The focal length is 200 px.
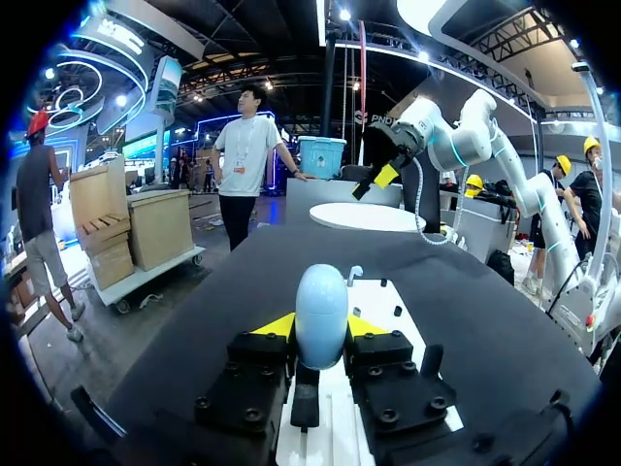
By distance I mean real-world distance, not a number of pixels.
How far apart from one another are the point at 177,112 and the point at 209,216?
4.962 m

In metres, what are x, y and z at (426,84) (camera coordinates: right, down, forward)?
(2.812, -4.026, 3.709)

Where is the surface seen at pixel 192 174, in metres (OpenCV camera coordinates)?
(-3.975, -1.979, 5.279)

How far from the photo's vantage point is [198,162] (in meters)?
5.253

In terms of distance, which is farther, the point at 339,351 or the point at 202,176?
the point at 202,176

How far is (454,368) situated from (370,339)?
18.1 cm

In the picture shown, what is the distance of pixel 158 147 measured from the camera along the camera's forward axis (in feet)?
7.533

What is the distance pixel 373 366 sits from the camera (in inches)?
2.74

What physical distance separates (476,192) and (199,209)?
5.185m

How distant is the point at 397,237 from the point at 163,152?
3.601 meters

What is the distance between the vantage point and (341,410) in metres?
0.125

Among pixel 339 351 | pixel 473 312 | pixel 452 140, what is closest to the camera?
pixel 339 351

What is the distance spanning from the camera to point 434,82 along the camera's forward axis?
133.19 inches

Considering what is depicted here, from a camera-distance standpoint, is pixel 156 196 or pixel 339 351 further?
pixel 156 196

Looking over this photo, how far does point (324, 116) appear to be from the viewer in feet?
8.557

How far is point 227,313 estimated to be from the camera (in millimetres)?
253

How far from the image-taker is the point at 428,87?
367.5cm
